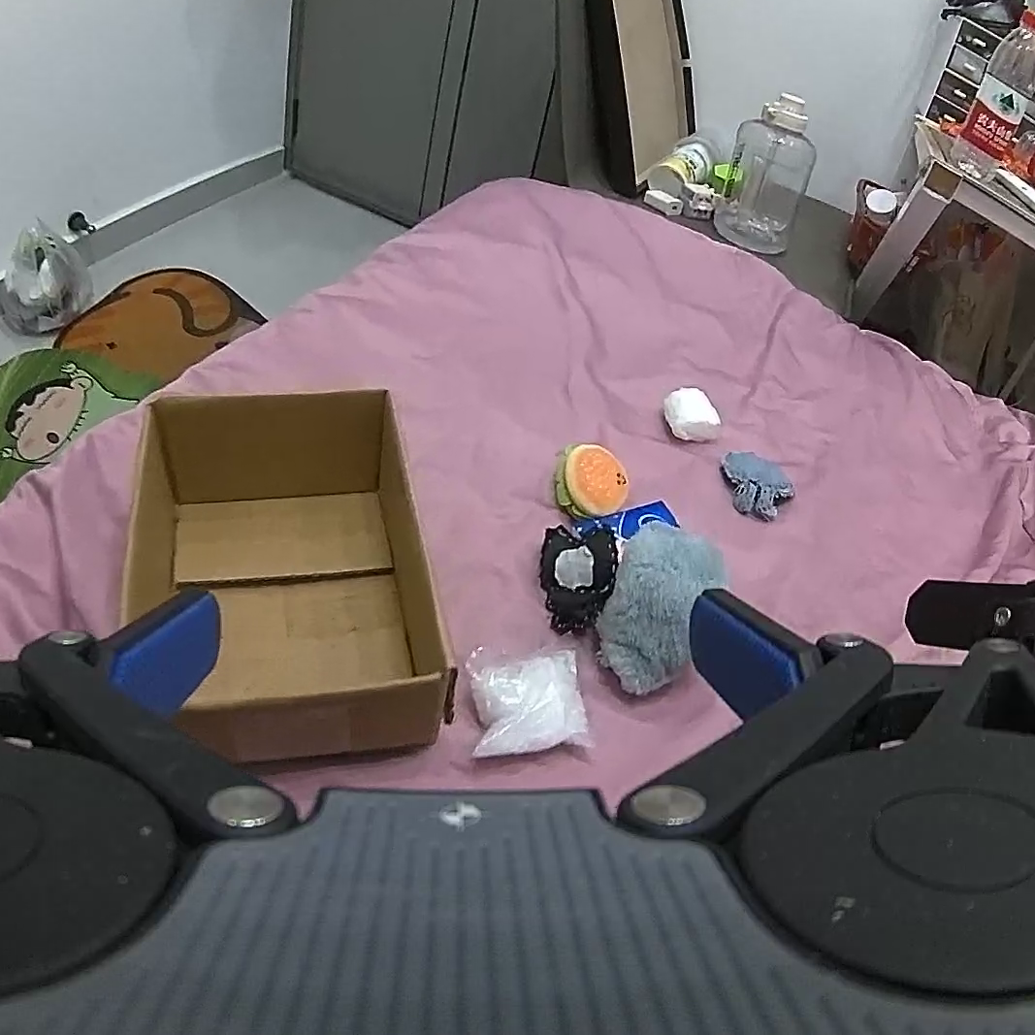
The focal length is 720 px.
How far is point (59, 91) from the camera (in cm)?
112.4
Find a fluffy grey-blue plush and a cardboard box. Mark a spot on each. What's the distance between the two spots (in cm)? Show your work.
Fluffy grey-blue plush: at (667, 566), depth: about 38.7 cm
Cardboard box: at (279, 504), depth: about 47.3 cm
Gap across the image: about 23.8 cm
Depth gap = 47.3 - 38.7 = 8.6 cm
Total distance = sqrt(gap across the image^2 + depth gap^2) = sqrt(23.8^2 + 8.6^2) = 25.3 cm
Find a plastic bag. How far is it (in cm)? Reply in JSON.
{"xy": [527, 701], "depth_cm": 37.5}
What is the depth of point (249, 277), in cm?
145.3
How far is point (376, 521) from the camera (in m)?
0.471
